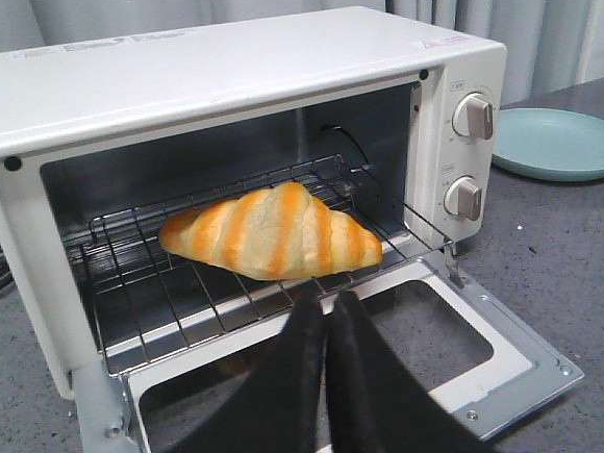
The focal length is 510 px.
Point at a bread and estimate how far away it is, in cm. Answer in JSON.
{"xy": [278, 233], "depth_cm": 32.2}
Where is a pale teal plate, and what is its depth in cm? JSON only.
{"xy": [547, 145], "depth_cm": 67.1}
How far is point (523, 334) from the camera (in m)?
0.349
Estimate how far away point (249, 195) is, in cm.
35.7
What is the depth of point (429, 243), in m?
0.423
